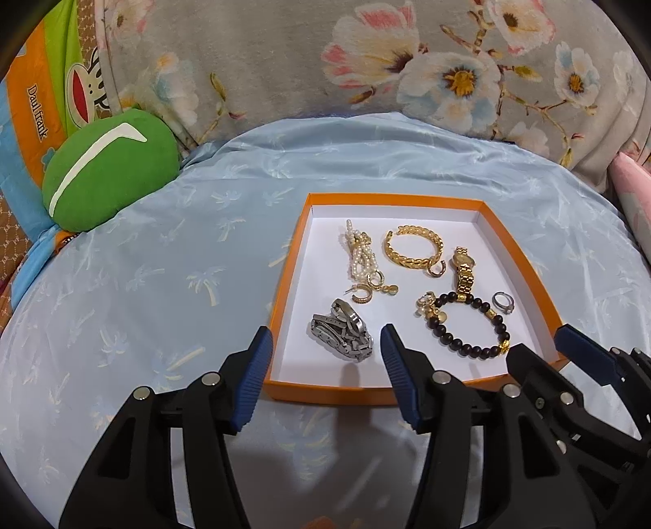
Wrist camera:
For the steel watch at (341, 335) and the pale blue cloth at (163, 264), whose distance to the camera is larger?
The pale blue cloth.
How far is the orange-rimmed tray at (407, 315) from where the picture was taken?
177 mm.
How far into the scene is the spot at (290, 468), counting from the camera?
100 mm.
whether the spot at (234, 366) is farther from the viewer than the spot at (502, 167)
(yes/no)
No.
